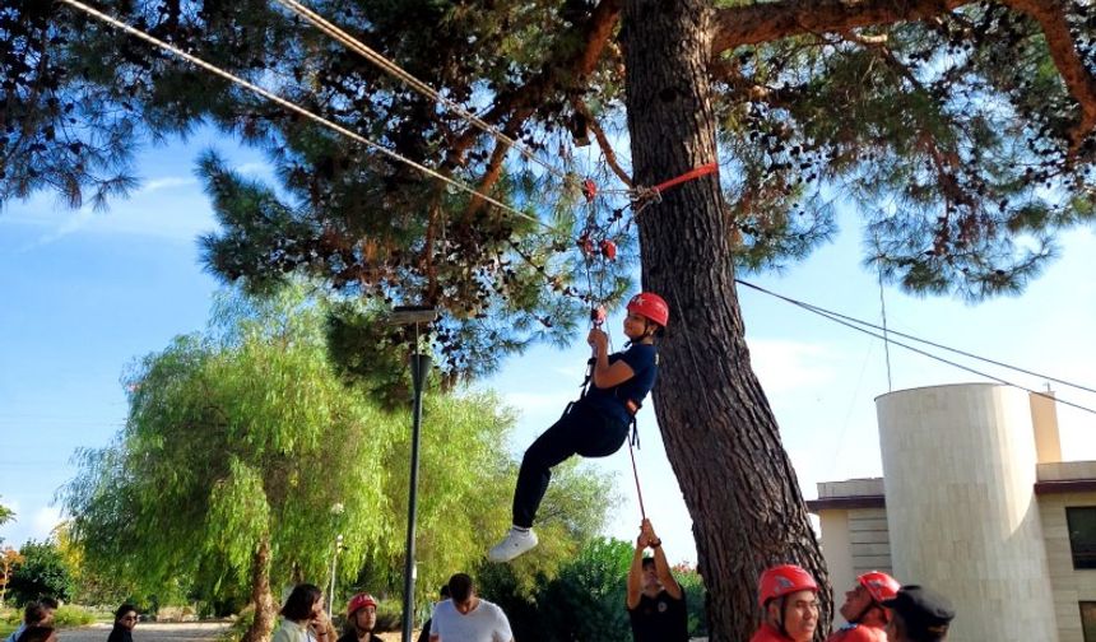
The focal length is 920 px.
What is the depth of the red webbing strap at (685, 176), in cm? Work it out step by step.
Edges: (651, 189), (718, 166)
Physical size ≈ 40.7 cm
Size in pixels = √((718 - 651)² + (189 - 166)²) = 71 px
Depth = focal length · physical size / size in pixels = 920 · 40.7 / 71 = 527.4 cm
